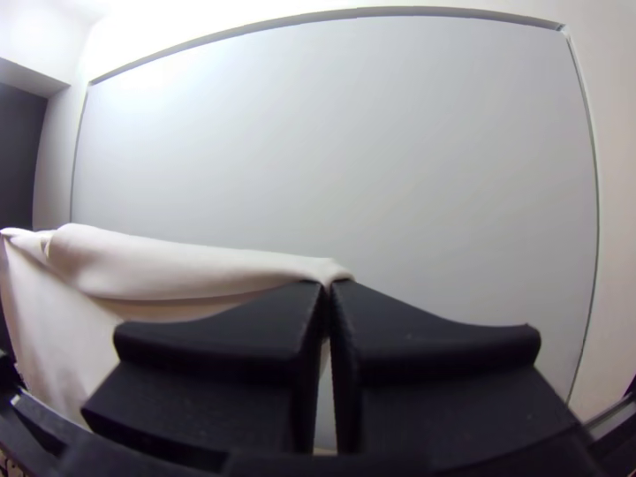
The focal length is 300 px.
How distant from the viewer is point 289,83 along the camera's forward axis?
76.5cm

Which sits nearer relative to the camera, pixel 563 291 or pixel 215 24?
pixel 563 291

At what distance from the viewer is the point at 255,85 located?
78.6 centimetres

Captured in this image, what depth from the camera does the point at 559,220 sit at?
610mm

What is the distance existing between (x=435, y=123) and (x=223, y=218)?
2.022 feet

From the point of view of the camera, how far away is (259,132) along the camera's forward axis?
0.783 metres

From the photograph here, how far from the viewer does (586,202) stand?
0.586 metres

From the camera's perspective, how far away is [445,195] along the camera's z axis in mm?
682

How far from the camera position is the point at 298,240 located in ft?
2.501

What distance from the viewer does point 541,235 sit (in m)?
0.624

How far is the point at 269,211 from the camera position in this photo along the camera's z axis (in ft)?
2.550

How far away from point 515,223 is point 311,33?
78.2 centimetres

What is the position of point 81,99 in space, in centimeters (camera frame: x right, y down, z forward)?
(-111.8, -59.8, 97.9)

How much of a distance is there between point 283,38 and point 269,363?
96.0 cm

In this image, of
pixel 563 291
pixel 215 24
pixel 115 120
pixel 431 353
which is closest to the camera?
pixel 431 353

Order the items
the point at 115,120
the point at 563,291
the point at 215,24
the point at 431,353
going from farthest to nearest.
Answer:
1. the point at 115,120
2. the point at 215,24
3. the point at 563,291
4. the point at 431,353

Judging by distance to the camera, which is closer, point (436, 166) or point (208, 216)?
point (436, 166)

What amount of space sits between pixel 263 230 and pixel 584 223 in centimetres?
88.5

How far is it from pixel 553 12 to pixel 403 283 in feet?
3.495

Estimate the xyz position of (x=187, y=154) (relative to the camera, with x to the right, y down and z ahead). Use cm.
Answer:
(-39.6, -24.5, 83.2)

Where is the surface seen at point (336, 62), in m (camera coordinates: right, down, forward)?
(0.047, -0.485, 0.737)

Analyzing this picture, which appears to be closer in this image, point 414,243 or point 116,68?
point 414,243

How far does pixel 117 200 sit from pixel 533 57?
143.6 centimetres
